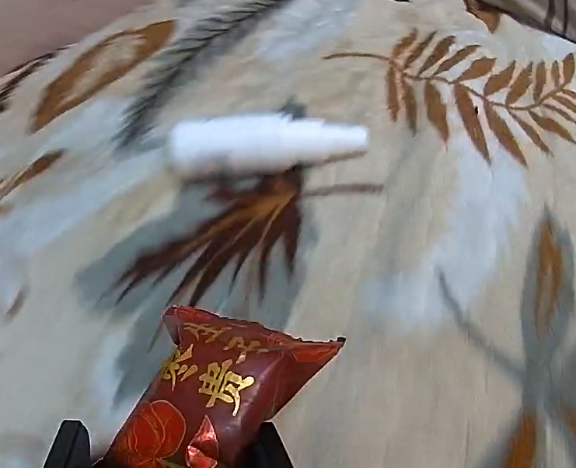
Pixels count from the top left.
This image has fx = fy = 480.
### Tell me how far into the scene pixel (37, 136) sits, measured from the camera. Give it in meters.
0.320 m

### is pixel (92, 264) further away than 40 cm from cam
No

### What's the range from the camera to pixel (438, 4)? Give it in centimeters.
33.5 cm

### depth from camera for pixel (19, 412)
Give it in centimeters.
17.0 cm

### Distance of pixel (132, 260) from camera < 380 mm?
Yes

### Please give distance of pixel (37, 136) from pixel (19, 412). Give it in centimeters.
22.7 cm

